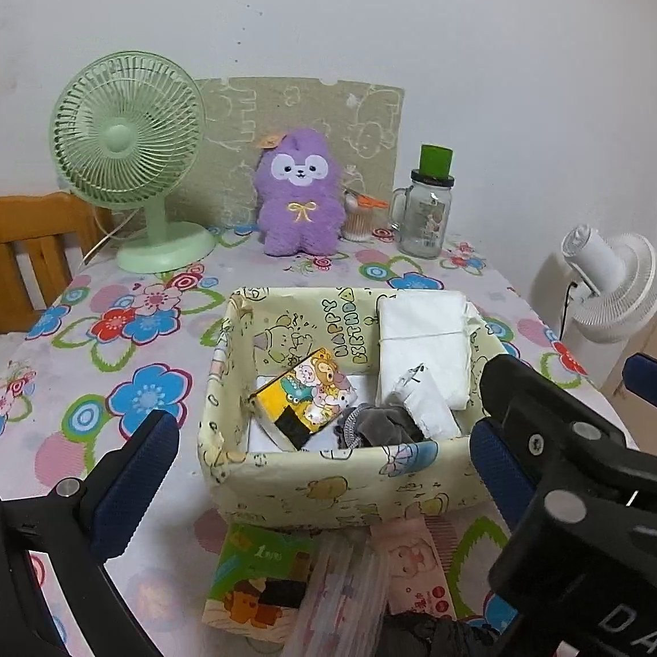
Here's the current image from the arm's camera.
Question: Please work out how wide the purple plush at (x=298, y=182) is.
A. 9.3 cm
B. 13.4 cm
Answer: B. 13.4 cm

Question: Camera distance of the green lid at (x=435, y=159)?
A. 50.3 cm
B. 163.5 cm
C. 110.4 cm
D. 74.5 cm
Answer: A. 50.3 cm

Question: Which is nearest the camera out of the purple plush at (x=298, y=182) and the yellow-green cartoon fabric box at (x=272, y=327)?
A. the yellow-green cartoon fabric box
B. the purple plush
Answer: A. the yellow-green cartoon fabric box

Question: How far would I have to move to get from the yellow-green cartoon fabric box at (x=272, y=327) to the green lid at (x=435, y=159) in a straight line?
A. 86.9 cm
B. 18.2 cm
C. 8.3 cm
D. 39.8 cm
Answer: D. 39.8 cm

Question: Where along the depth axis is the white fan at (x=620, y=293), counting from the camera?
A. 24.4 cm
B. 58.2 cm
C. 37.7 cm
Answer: B. 58.2 cm

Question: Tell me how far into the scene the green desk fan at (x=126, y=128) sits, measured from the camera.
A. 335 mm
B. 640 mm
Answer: A. 335 mm

